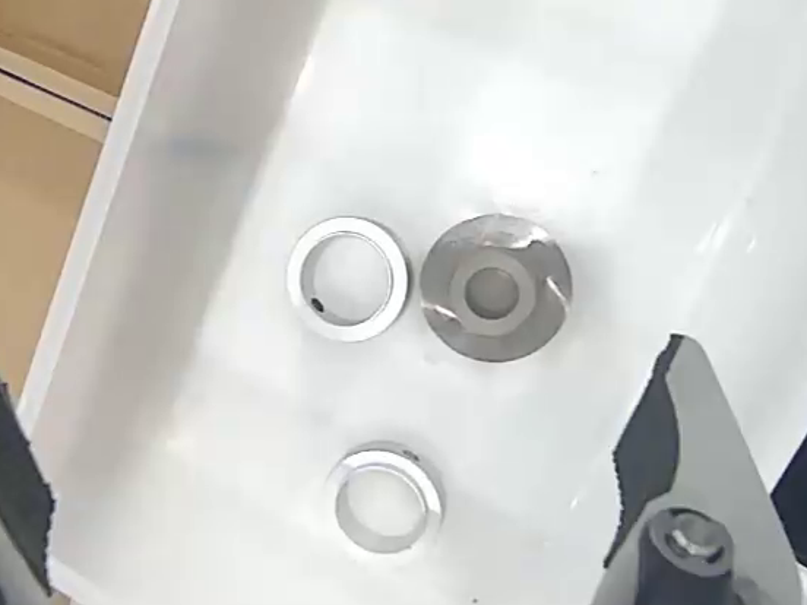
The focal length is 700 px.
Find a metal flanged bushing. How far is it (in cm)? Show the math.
Location: (491, 281)
Endpoints: (420, 288), (570, 288)
Size in pixels = 570 − 420 = 150 px
True size ≈ 5.4 cm
Distance from the camera = focal length × true size / size in pixels = 700 × 5.4 / 150 = 25.2 cm
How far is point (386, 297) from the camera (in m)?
0.271
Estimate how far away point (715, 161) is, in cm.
24.3
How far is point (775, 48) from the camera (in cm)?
23.4
